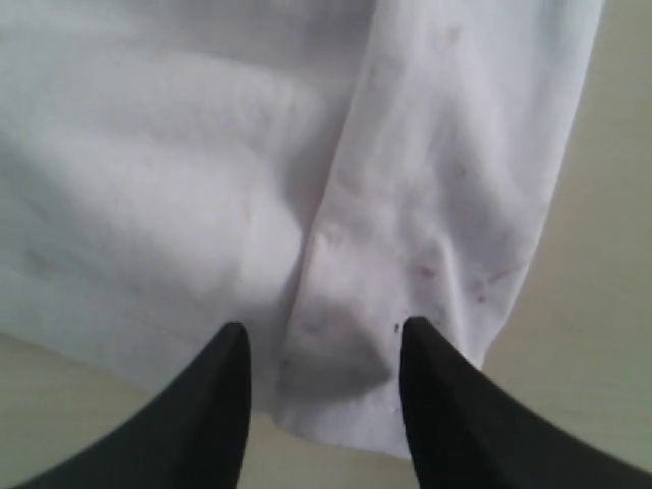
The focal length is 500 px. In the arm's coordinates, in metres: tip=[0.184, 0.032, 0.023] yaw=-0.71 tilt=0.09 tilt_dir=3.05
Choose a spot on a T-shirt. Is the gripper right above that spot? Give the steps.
T-shirt: at (346, 357)
Spot straight below the gripper: (335, 312)
Error right in the image ≈ 0.004 m
Error up in the image ≈ -0.014 m
Image right, in the arm's axes = (cos(yaw), sin(yaw)) = (cos(-0.71), sin(-0.71)) = (0.758, -0.652)
Image up, in the arm's axes = (-sin(yaw), cos(yaw)) = (0.652, 0.758)
Move = error right * image right + error up * image up = 0.004 * (0.758, -0.652) + (-0.014) * (0.652, 0.758) = (-0.006, -0.013) m
Goal = tip + move = (0.184, 0.032) + (-0.006, -0.013) = (0.178, 0.019) m
Distance to move = sqrt((-0.006)^2 + (-0.013)^2) = 0.014 m
Lined up (within 0.02 m)? 0.014 < 0.02, so yes
